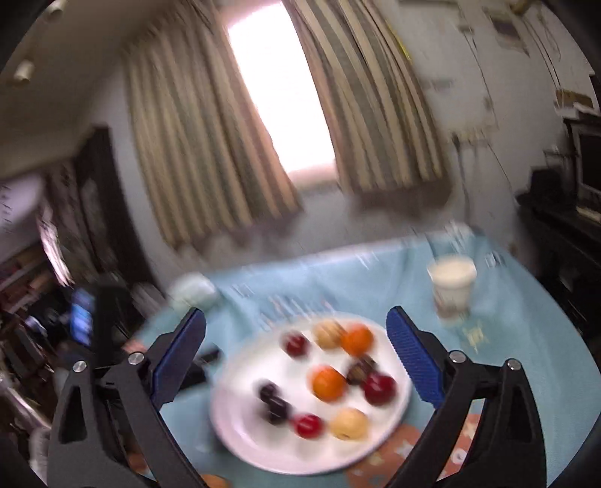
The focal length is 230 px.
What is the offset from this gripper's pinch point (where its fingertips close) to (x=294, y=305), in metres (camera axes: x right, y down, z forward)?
(-0.007, 0.088, 0.333)

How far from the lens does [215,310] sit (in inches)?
21.13

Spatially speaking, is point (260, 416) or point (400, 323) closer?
point (400, 323)

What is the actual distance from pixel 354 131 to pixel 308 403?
0.872 meters

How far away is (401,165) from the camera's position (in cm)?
73.2

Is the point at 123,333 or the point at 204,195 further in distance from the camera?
the point at 123,333

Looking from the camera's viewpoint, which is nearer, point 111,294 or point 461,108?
point 111,294

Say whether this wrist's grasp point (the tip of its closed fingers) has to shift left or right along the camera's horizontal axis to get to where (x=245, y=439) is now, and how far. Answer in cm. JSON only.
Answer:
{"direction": "left", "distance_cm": 6.3}

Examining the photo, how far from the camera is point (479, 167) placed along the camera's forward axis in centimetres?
77.4

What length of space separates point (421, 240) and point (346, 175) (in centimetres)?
46.8

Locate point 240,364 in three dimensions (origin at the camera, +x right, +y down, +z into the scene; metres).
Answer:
(-0.088, 0.184, 0.315)

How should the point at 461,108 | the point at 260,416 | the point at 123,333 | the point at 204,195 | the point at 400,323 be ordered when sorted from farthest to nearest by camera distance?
the point at 123,333, the point at 204,195, the point at 461,108, the point at 260,416, the point at 400,323

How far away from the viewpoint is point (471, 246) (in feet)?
1.316

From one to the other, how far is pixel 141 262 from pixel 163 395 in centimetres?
176.1

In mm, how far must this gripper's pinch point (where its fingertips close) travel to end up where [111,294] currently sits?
142

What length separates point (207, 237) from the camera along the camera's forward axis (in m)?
1.261

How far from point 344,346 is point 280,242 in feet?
2.966

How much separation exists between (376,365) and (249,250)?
1042 mm

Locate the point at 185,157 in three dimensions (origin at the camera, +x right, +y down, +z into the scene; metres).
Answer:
(-0.610, -0.478, 1.091)

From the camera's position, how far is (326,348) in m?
0.318

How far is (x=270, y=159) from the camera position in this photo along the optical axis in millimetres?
954

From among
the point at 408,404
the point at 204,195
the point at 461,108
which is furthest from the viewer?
the point at 204,195

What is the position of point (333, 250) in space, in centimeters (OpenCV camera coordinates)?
(17.4, 2.6, 112.2)

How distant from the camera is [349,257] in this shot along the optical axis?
0.561 metres

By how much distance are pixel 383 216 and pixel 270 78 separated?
2.731 feet

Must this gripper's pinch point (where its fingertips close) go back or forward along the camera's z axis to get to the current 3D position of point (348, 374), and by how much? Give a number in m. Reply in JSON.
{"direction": "forward", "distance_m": 0.118}

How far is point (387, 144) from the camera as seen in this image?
73.2cm
